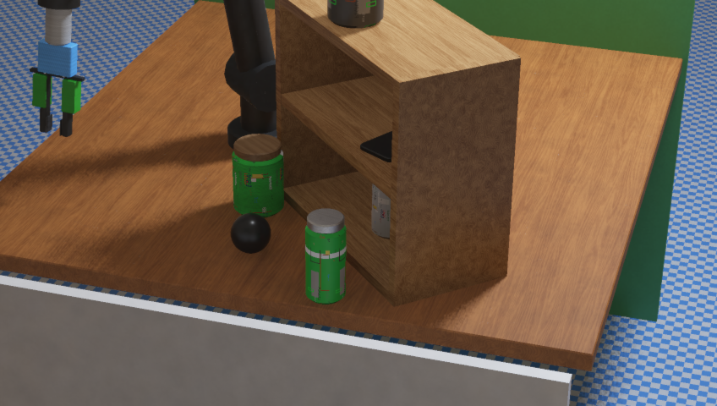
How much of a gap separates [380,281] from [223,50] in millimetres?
995

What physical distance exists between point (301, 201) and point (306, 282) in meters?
0.281

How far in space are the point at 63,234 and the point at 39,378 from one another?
1.466 ft

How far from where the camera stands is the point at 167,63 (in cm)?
317.4

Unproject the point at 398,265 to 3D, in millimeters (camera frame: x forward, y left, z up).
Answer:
(2332, -59, -92)

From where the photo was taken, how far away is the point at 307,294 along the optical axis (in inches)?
93.38

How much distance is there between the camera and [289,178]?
2658 millimetres

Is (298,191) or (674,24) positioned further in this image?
(674,24)

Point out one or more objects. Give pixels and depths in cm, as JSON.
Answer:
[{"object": "ball", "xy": [250, 233], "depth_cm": 246.0}]

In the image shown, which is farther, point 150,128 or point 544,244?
point 150,128

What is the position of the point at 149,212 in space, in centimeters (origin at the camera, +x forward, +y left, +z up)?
(261.5, 34.8, -1.6)

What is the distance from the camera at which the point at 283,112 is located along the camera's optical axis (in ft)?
8.514

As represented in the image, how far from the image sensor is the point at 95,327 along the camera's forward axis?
207.4 cm

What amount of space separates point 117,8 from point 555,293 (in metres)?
3.085

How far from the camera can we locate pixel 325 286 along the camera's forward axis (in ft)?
7.692

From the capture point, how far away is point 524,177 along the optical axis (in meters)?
2.745

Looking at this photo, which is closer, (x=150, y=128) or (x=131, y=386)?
(x=131, y=386)

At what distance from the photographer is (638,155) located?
2.827 metres
